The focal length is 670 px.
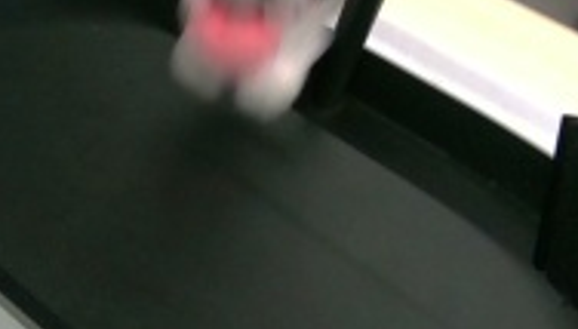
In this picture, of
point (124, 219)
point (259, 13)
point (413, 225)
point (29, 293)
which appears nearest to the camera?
point (259, 13)

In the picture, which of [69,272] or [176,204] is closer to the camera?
[69,272]

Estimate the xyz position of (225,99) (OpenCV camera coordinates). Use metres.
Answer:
(-0.026, -0.026, 0.273)

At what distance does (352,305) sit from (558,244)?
0.14m

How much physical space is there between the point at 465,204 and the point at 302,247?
0.215ft

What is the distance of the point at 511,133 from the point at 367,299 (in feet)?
0.26

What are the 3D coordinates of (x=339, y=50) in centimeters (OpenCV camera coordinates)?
(1.7, -4.1, 24.7)

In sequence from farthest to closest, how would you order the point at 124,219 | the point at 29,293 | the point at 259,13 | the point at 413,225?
the point at 413,225 → the point at 124,219 → the point at 29,293 → the point at 259,13

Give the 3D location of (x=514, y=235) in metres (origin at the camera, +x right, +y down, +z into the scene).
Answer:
(0.079, 0.025, 0.268)

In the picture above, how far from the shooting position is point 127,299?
8.85 inches

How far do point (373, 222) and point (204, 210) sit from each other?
62 millimetres

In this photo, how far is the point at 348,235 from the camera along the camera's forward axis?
0.834 feet

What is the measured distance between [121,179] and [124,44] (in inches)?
2.59

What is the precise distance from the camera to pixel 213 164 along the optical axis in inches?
10.14

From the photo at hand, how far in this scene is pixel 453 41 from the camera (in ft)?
1.09

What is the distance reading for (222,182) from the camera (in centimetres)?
25.4

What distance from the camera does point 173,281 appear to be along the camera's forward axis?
232mm

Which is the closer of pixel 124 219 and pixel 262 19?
pixel 262 19

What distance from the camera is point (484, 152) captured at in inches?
10.50

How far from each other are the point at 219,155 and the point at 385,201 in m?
0.06

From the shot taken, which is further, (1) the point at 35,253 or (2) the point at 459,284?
(2) the point at 459,284

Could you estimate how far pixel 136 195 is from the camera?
24.5 centimetres

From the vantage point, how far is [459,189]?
27.2 centimetres
